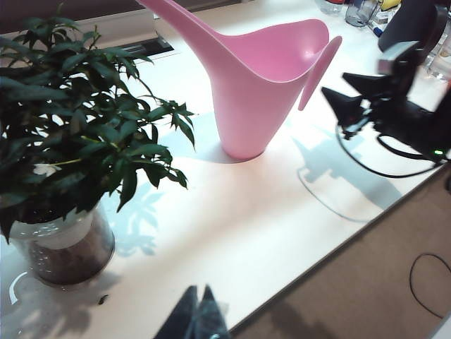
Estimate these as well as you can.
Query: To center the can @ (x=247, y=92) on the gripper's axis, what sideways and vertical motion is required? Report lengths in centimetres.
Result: 2.8 to the right / 3.9 down
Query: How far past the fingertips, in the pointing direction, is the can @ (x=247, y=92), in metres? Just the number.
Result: 0.369
